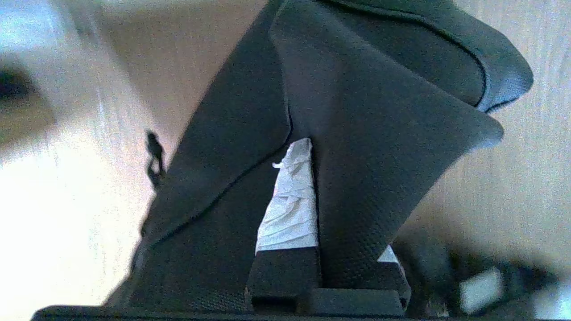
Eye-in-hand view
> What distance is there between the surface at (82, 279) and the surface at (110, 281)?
Roughly 4 cm.
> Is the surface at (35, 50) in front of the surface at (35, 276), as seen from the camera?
Yes.
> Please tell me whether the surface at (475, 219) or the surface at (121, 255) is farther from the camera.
The surface at (475, 219).
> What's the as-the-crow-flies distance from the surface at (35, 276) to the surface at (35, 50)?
Roughly 33 cm.
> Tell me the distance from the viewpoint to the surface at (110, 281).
Roughly 46 cm.
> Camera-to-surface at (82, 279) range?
Roughly 45 cm.
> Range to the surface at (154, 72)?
Roughly 41 cm.
